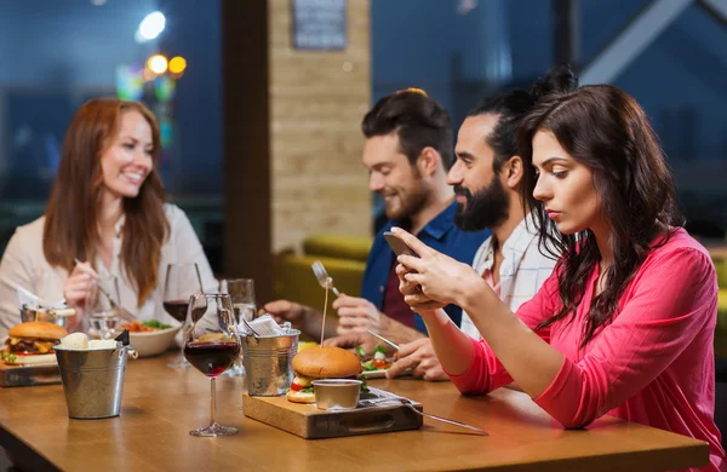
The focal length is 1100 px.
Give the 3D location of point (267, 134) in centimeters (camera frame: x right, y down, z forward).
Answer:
(-68, -72, 782)

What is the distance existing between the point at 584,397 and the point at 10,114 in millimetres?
9932

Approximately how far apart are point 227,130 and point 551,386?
684 cm

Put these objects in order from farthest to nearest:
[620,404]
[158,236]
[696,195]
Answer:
[696,195]
[158,236]
[620,404]

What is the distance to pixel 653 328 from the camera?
6.68 ft

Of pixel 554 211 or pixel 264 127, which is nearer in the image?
pixel 554 211

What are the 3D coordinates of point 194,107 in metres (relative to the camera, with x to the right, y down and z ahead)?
(-1.81, -1.38, 11.79)

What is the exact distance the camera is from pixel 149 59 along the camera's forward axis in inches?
445

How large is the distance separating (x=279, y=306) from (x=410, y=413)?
53.5 inches

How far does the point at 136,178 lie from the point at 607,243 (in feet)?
6.95

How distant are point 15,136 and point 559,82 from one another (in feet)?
29.5

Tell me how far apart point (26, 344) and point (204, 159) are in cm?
951

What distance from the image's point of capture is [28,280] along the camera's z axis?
366 centimetres

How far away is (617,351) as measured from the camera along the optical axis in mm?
2029

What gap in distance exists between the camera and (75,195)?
386cm

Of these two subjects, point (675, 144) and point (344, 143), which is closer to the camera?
point (344, 143)

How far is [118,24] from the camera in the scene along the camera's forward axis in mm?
11164

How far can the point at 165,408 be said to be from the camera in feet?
7.39

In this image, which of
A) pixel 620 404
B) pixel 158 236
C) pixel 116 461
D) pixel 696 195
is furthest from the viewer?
pixel 696 195

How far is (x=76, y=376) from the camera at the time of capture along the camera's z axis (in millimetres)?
2139

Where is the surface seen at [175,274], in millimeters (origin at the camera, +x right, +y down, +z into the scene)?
(-508, 103, 2973)

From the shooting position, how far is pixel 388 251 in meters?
4.07

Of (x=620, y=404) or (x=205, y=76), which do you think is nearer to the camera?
(x=620, y=404)
